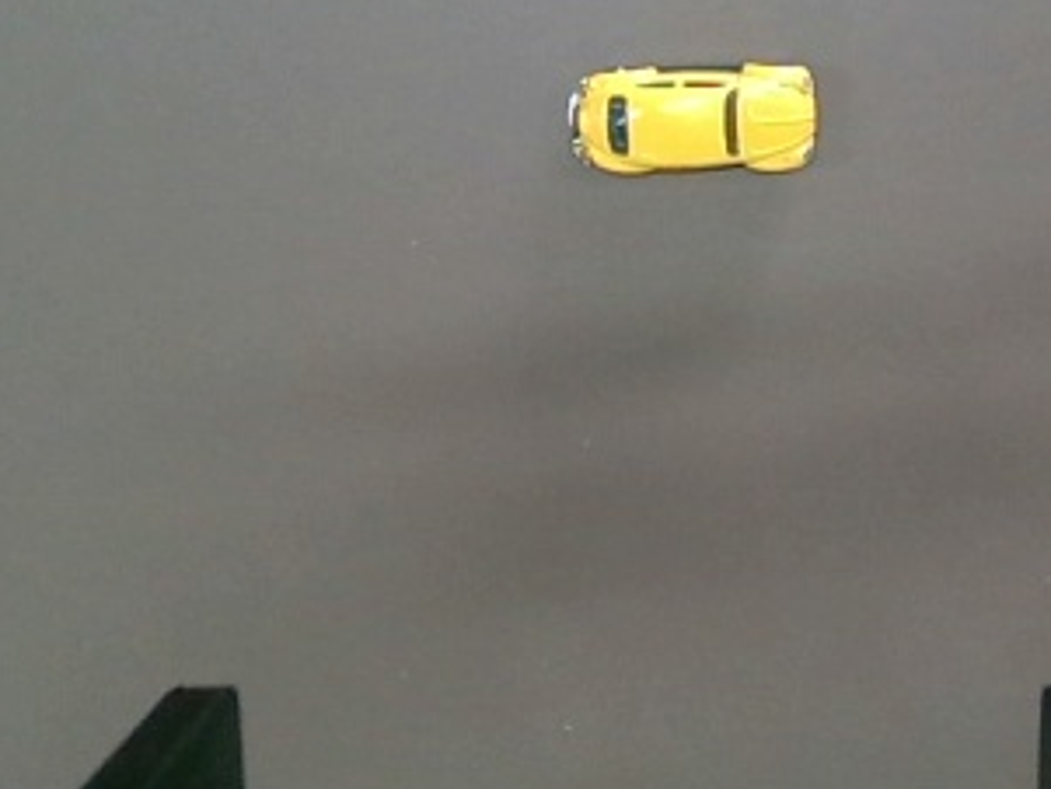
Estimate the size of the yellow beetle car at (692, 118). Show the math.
Actual size ≈ 10.8 cm
Endpoints: (570, 118), (815, 118)
Size in the image = 815 - 570 = 245 px
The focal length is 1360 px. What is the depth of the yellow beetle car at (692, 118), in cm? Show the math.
Distance from the camera = focal length * actual size / size in the image = 1360 * 10.8 / 245 = 60.0 cm
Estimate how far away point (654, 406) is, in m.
0.648
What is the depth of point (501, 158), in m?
0.627
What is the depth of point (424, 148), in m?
0.626
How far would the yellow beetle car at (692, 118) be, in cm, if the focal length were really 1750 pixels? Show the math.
Distance from the camera = focal length * actual size / size in the image = 1750 * 10.8 / 245 = 77.1 cm
